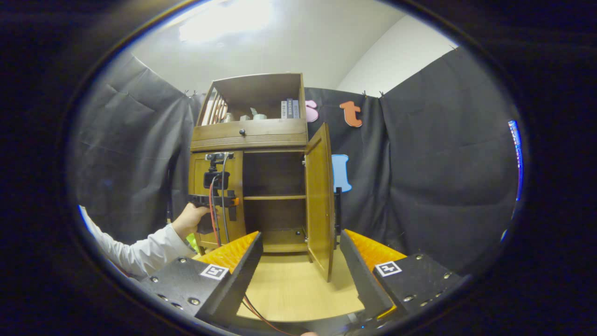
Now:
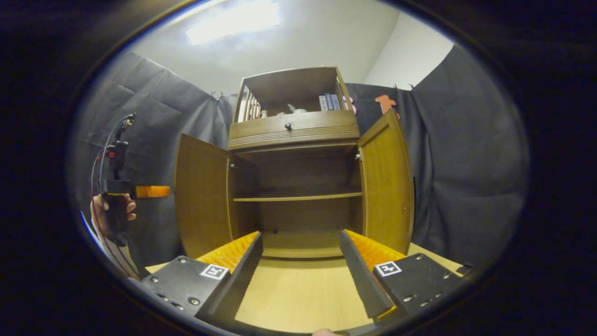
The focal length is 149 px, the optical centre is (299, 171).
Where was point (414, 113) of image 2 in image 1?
[378, 120]
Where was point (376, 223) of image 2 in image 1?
[314, 224]
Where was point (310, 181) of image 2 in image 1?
[266, 181]
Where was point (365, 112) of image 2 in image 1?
[327, 118]
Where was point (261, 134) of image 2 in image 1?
[220, 138]
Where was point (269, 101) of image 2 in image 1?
[235, 103]
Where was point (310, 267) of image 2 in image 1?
[262, 260]
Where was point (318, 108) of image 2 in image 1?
[278, 113]
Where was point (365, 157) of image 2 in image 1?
[308, 163]
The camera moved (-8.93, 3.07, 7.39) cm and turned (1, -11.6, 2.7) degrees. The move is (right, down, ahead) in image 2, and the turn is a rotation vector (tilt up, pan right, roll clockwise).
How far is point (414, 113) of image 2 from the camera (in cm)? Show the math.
In image 1: (378, 120)
Lens distortion: too large to triangulate
Depth ≈ 90.1 cm
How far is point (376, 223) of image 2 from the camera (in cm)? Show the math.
In image 1: (314, 224)
Lens distortion: too large to triangulate
Depth ≈ 43.6 cm
